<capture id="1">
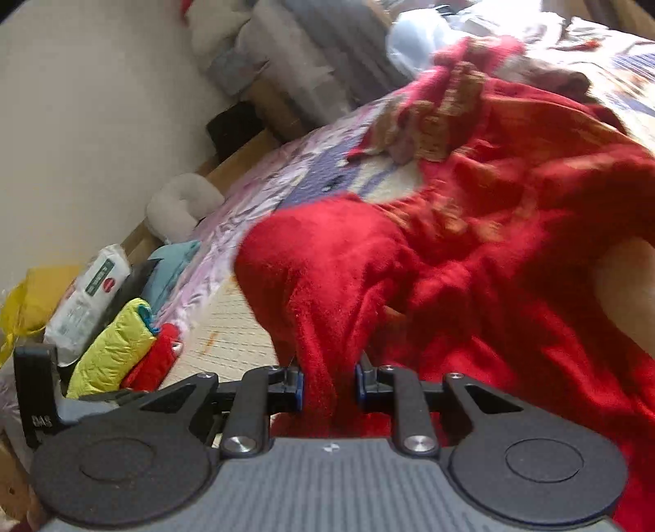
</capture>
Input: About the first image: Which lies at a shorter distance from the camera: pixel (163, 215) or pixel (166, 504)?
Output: Pixel (166, 504).
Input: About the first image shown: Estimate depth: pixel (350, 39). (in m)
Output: 1.29 metres.
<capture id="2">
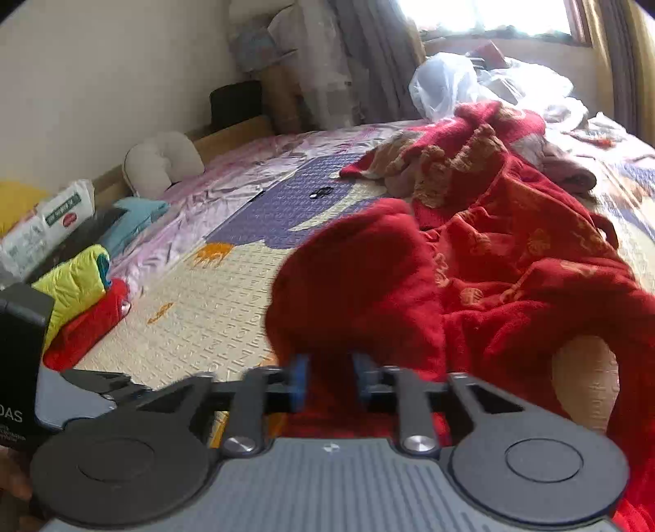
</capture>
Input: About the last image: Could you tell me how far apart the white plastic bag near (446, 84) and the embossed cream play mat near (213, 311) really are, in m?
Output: 1.14 metres.
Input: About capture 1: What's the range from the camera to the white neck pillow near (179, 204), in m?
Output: 1.25 metres.
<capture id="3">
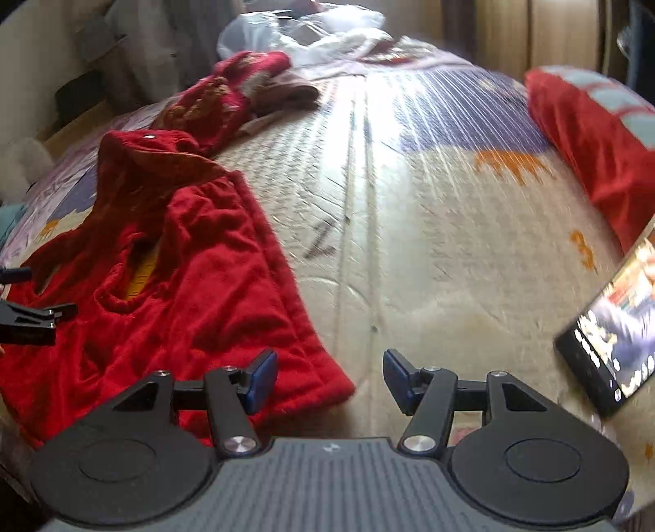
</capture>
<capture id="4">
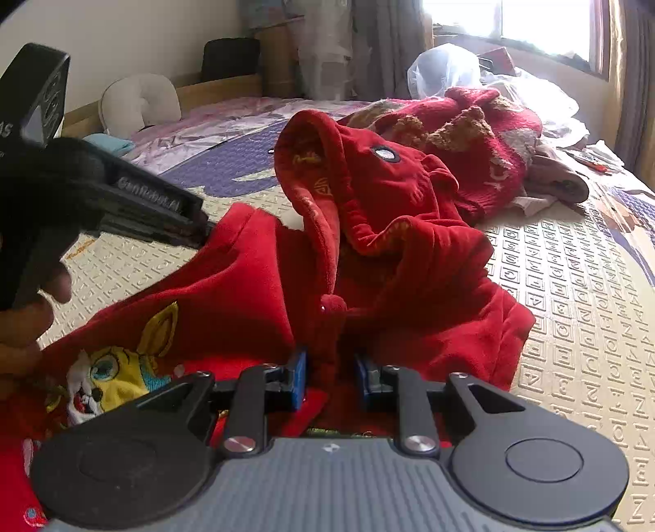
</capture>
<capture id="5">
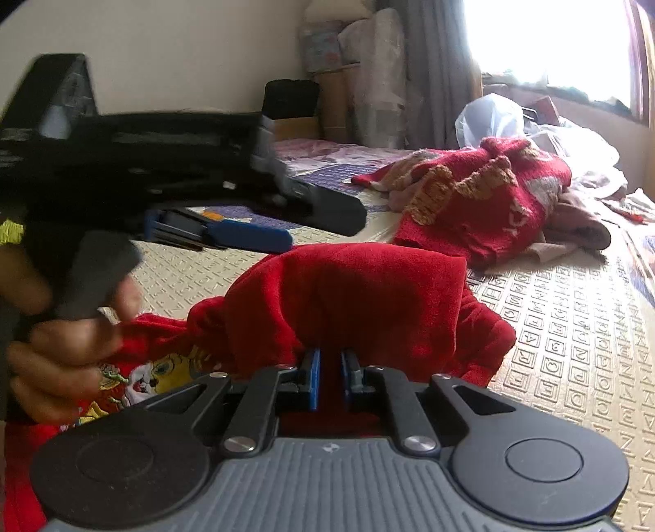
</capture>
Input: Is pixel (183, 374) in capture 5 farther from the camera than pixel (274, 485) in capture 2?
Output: Yes.
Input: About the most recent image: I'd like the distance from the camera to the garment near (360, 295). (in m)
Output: 0.14 metres.
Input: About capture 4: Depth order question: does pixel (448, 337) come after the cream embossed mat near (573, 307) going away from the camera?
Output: No.
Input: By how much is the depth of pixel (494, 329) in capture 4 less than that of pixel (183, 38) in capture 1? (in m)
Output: 1.32 metres.
